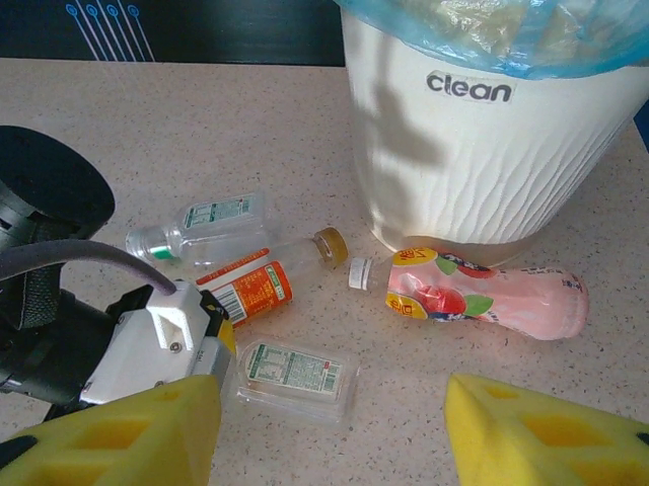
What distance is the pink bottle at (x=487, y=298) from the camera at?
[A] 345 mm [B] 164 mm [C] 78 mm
A
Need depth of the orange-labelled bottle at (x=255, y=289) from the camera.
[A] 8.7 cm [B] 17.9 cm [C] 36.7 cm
C
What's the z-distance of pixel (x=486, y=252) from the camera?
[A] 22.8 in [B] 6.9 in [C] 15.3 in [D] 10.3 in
C
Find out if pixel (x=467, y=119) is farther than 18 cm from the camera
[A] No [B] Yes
B
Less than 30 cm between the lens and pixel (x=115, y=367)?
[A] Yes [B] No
A
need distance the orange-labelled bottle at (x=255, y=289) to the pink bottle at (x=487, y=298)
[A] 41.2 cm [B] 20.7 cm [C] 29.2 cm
B
